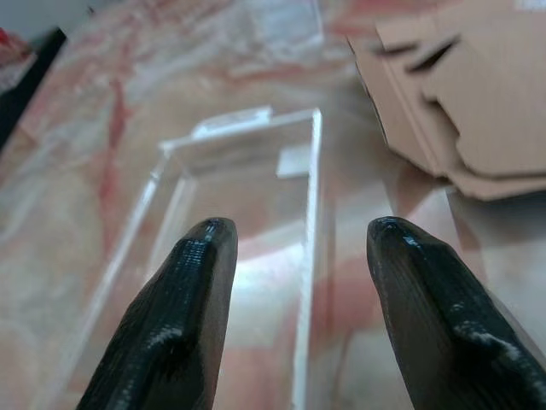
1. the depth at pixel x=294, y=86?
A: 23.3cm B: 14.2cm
A: 23.3cm
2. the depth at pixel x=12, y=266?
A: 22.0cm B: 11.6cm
A: 22.0cm
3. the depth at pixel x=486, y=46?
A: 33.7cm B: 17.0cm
B: 17.0cm
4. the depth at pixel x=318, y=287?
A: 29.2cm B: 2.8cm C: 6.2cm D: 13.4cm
D: 13.4cm
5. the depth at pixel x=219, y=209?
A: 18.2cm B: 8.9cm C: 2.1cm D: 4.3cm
A: 18.2cm
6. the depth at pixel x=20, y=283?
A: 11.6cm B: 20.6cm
B: 20.6cm
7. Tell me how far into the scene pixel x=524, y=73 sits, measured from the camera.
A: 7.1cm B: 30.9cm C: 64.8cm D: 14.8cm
D: 14.8cm
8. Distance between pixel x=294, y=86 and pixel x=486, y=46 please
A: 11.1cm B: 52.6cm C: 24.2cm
A: 11.1cm
